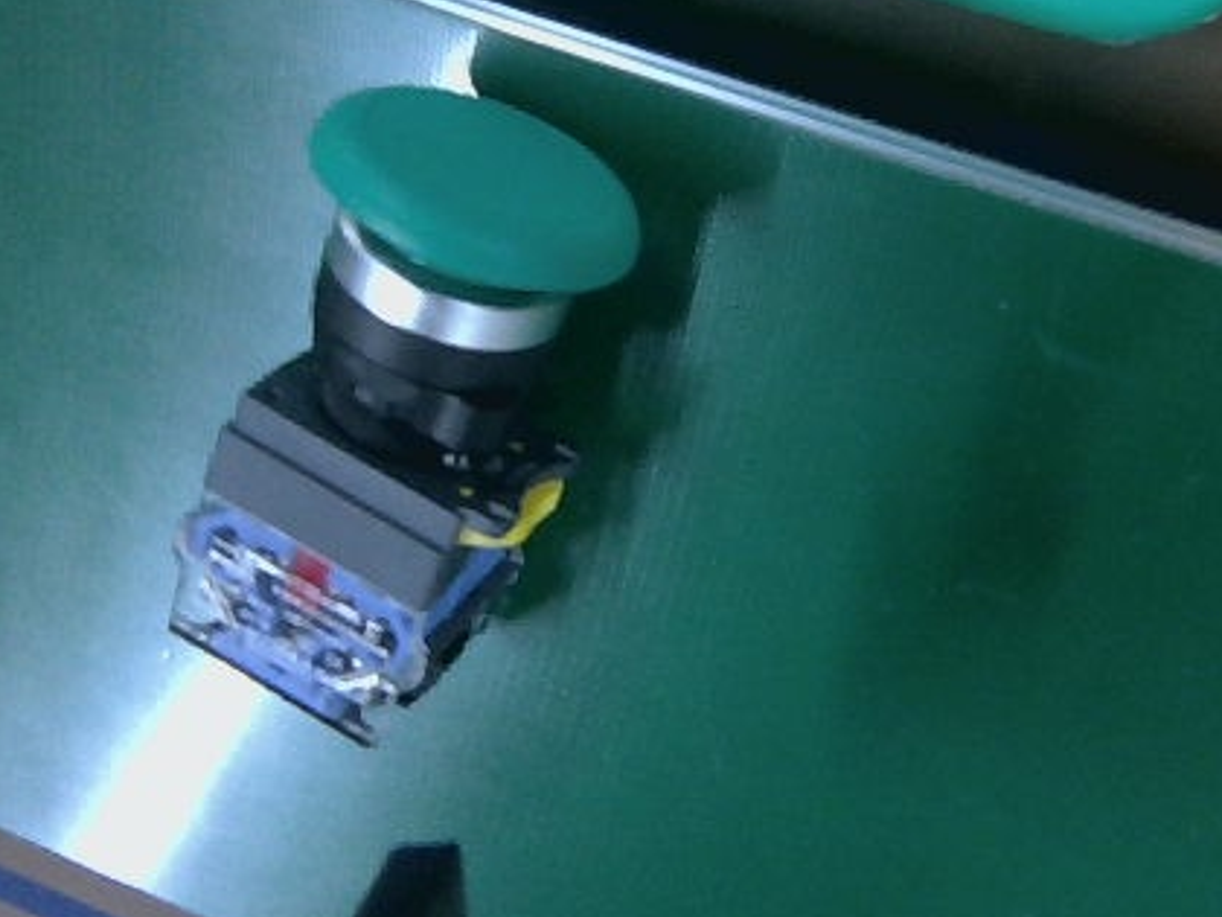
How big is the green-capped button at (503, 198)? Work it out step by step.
Real span: about 3.8 cm
Opposite edges: (313, 153), (639, 230)
Apparent span = sqrt((639 - 313)^2 + (230 - 153)^2) = 335 px
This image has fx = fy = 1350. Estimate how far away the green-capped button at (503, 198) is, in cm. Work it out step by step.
Depth = focal length * real span / apparent span = 1350 * 3.8 / 335 = 15.3 cm
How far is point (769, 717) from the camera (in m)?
0.189
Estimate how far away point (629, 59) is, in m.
0.170
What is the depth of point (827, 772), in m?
0.189
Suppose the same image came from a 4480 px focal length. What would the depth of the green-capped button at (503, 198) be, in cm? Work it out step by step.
Depth = focal length * real span / apparent span = 4480 * 3.8 / 335 = 50.8 cm
